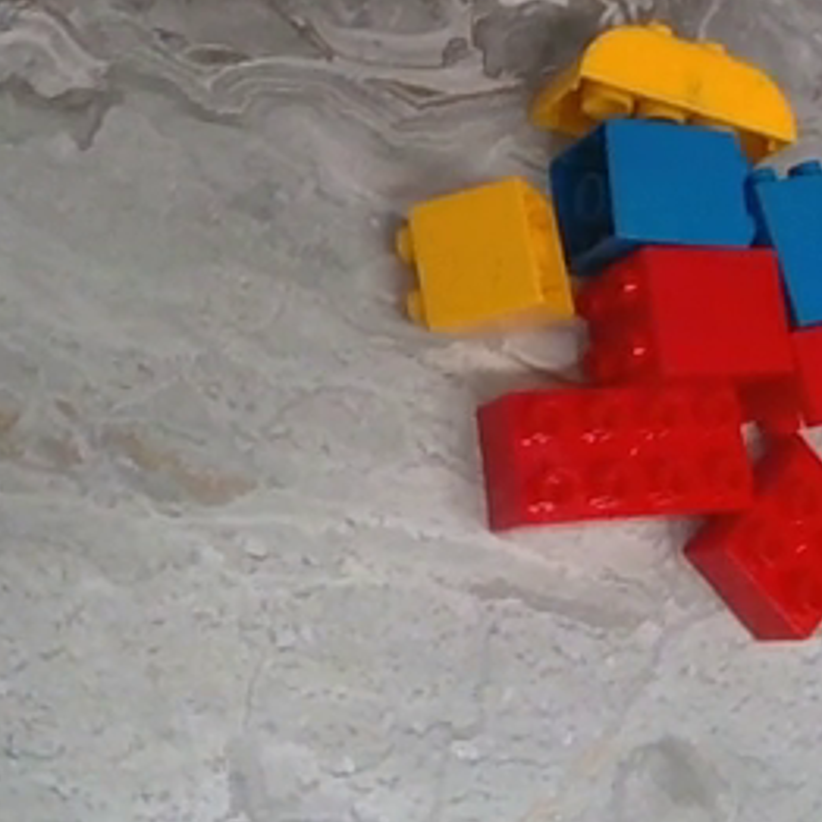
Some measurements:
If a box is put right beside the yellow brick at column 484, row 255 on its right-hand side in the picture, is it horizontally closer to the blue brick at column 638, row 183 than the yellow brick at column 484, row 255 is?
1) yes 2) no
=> 1) yes
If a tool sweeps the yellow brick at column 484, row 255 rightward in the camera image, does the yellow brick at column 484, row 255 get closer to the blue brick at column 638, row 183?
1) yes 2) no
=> 1) yes
